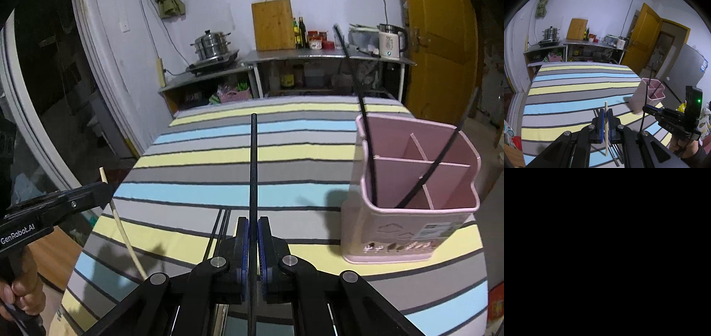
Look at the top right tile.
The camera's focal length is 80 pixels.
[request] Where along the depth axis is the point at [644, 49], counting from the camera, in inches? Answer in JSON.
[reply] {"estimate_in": 62.2}
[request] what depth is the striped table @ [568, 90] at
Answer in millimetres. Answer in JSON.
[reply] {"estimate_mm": 339}
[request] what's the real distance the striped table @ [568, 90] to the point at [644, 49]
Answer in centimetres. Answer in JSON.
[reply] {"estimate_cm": 193.2}
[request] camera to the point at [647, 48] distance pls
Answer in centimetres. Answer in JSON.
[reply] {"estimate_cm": 160.1}
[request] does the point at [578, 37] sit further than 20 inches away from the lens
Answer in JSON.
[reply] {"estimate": true}
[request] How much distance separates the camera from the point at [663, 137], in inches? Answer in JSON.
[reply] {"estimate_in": 10.5}
